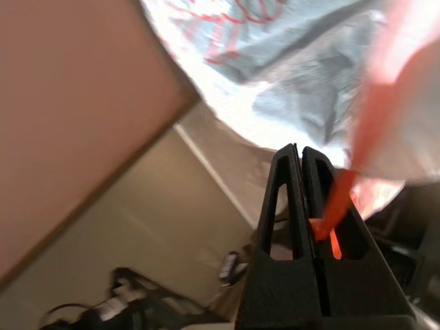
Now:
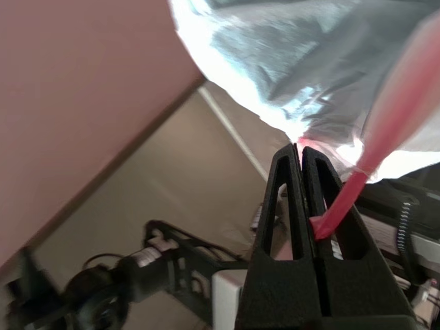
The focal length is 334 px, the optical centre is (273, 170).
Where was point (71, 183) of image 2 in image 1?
[34, 228]
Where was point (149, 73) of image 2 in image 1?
[121, 115]
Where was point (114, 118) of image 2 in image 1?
[83, 161]
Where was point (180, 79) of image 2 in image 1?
[153, 119]
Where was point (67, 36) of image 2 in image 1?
[34, 82]
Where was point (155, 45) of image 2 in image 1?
[127, 88]
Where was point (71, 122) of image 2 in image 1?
[36, 167]
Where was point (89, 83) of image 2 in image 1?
[57, 128]
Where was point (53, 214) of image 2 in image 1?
[13, 261]
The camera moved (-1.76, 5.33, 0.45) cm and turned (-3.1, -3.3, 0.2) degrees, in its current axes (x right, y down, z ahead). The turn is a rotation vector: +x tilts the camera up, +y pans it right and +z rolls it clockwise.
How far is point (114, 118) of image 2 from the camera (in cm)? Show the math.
In image 1: (83, 161)
Lens distortion: small
Corrected for the turn = (83, 161) rotated by (3.1, 3.3, -0.2) degrees = (107, 144)
Parallax in y = 144 - 118 = 26 px
Pixels from centre = 144 - 170 = -26 px
Depth = (focal length × move down - pixels from centre × move ahead) / parallax = (334 × 5.33 - (-26) × 0.45) / 26 = (1780.22 - (-11.7)) / 26 = 1791.92 / 26 = 68.9 cm
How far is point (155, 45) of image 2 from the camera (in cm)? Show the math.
In image 1: (127, 88)
Lens distortion: small
Corrected for the turn = (127, 88) rotated by (3.1, 3.3, -0.2) degrees = (147, 71)
Parallax in y = 71 - 45 = 26 px
Pixels from centre = 71 - 170 = -99 px
Depth = (focal length × move down - pixels from centre × move ahead) / parallax = (334 × 5.33 - (-99) × 0.45) / 26 = (1780.22 - (-44.55)) / 26 = 1824.77 / 26 = 70.2 cm
